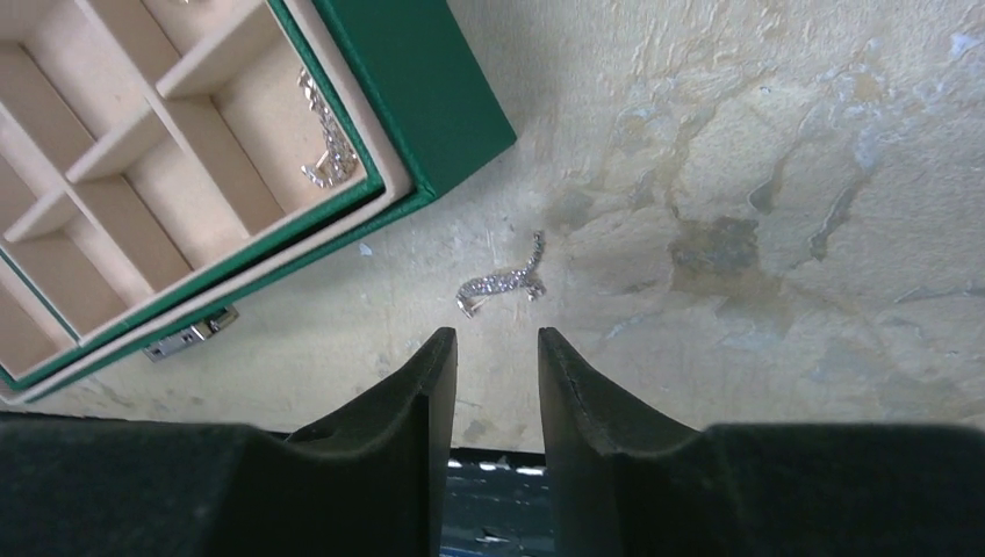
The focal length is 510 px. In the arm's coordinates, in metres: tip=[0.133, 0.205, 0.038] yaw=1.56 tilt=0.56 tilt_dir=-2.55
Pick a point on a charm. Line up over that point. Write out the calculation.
Charm: pixel (497, 283)
Where the gripper would land: (528, 292)
Gap right in the picture ≈ -0.011 m
Gap up in the picture ≈ 0.002 m
Picture right, in the arm's axes = (cos(yaw), sin(yaw)) = (cos(1.56), sin(1.56)) = (0.011, 1.000)
Picture up, in the arm's axes = (-sin(yaw), cos(yaw)) = (-1.000, 0.011)
Move = gap right × picture right + gap up × picture up = -0.011 × (0.011, 1.000) + 0.002 × (-1.000, 0.011) = (-0.002, -0.011) m
New position = tip + move = (0.133, 0.205) + (-0.002, -0.011) = (0.131, 0.194) m
Distance to move = √((-0.002)² + (-0.011)²) = 0.011 m
Lined up before the move (within 0.02 m)? 0.011 < 0.02, so yes
